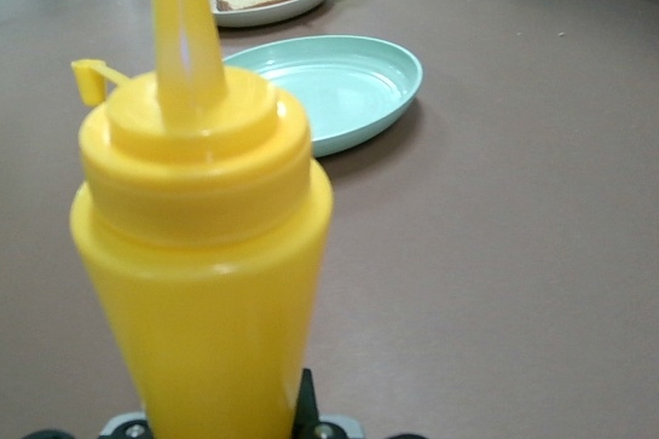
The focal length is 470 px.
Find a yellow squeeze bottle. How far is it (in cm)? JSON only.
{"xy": [201, 214], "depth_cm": 6.8}
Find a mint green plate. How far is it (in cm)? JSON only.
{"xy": [357, 84], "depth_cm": 40.3}
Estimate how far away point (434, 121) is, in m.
0.350
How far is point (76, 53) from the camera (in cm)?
62.2
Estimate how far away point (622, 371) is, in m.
0.183
